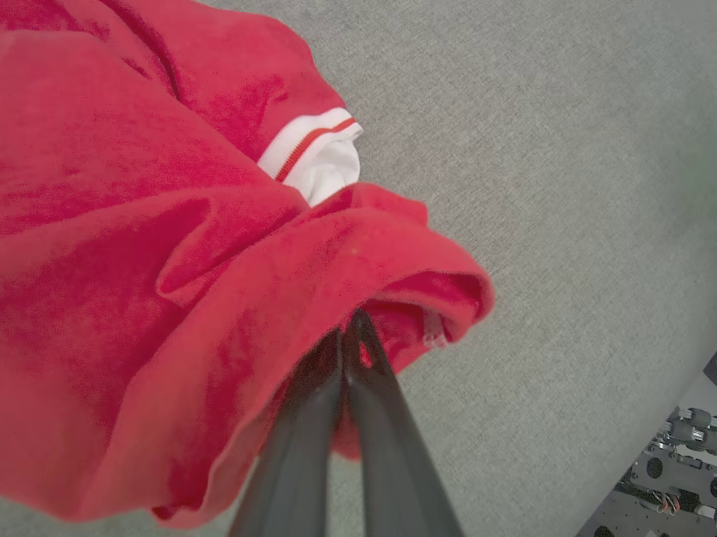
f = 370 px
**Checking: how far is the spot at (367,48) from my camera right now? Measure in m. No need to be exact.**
0.20 m

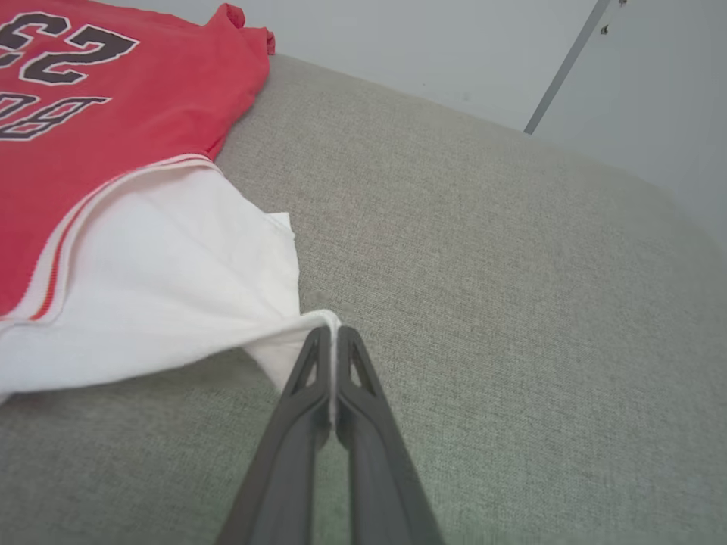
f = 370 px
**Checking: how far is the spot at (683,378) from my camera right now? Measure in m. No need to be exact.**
0.21 m

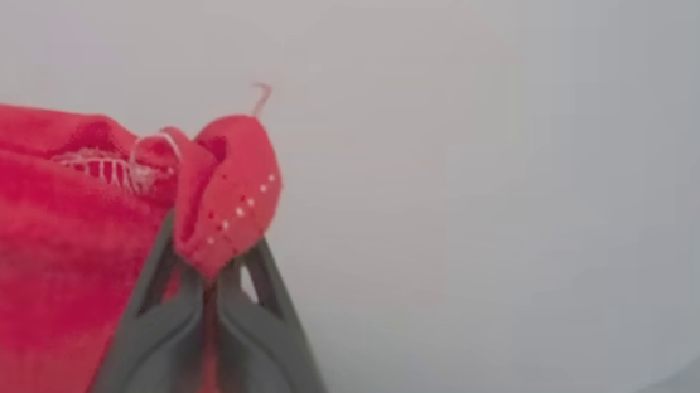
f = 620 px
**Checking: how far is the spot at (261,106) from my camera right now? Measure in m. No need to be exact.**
0.44 m

